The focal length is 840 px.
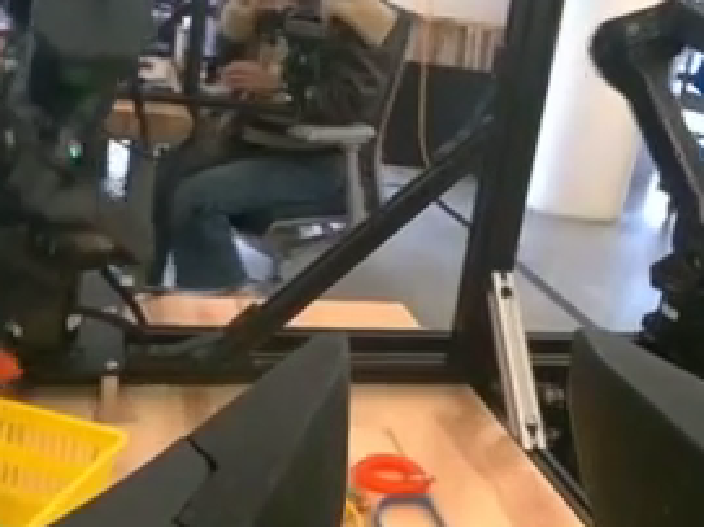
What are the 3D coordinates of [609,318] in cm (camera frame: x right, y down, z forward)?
(96.3, 20.2, 311.6)

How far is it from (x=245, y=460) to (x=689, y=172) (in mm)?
774

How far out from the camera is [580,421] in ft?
0.328

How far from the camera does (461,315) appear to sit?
0.741 metres

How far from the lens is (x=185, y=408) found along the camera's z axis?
0.651 metres

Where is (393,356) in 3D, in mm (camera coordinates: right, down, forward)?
(38, 82, 754)

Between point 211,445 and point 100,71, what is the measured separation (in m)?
0.416

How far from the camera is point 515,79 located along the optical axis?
666mm

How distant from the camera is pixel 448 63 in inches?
171.44

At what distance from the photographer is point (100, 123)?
0.487 meters

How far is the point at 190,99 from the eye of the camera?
79.95 inches

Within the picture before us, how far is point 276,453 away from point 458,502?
0.533 meters

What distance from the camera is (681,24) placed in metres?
0.747

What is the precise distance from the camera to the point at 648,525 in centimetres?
8.2

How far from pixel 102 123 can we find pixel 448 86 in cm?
404.6

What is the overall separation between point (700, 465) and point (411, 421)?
617mm

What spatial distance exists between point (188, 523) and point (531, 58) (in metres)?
0.647

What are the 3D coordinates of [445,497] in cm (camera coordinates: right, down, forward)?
(6.5, 16.0, 58.4)
